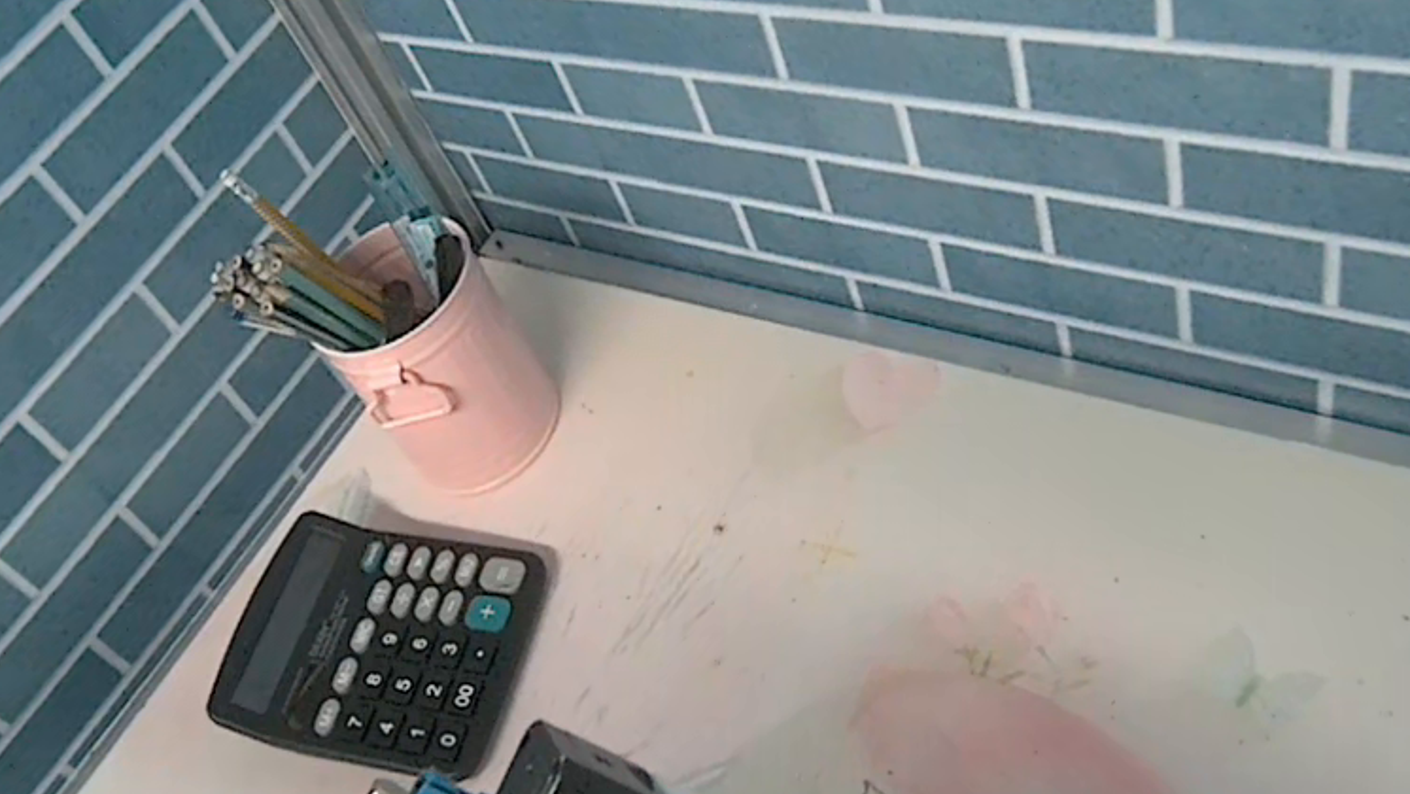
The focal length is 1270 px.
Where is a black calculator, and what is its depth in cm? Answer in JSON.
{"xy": [384, 626], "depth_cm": 65.1}
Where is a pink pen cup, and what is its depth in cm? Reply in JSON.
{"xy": [460, 390], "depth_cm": 66.1}
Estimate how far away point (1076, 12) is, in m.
0.495
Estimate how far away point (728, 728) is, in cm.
58.3
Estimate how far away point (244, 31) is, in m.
0.737
